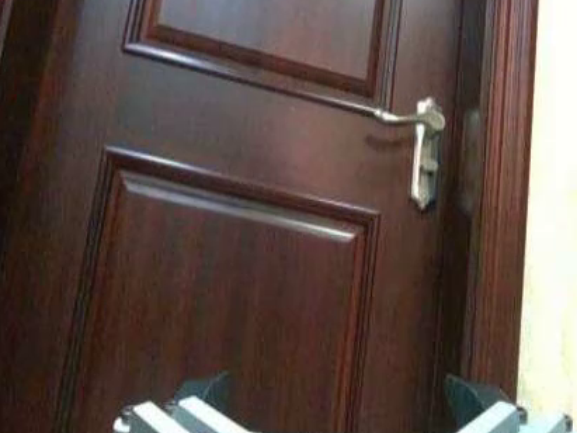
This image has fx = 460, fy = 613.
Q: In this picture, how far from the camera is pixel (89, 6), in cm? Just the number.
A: 76.9
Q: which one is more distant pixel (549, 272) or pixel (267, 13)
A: pixel (267, 13)
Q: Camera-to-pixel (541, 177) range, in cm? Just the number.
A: 67.0
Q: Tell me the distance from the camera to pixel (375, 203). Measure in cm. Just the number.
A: 75.2
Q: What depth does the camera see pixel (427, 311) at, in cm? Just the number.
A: 72.8
